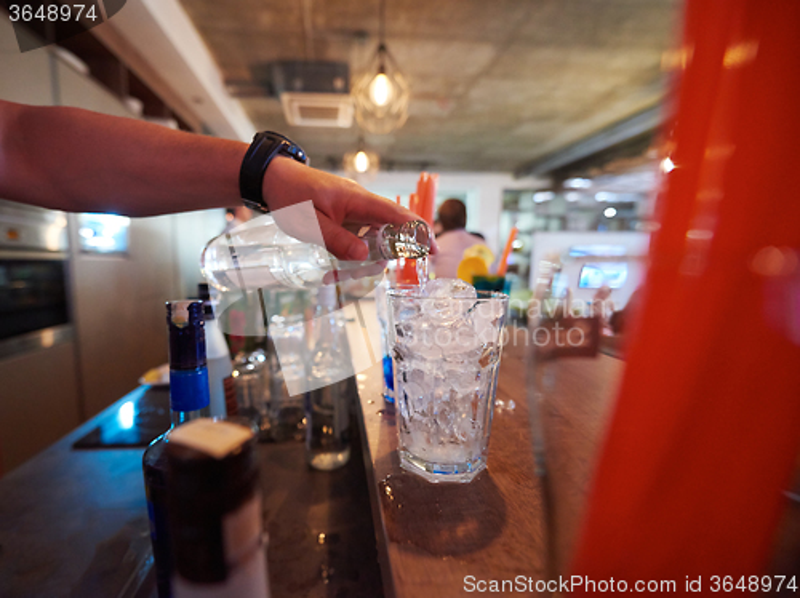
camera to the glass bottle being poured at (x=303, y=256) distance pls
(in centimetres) 49.8
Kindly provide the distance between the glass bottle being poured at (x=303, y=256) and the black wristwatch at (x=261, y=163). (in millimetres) 133
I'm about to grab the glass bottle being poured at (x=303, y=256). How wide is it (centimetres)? 7.7
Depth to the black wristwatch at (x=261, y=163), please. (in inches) 15.1
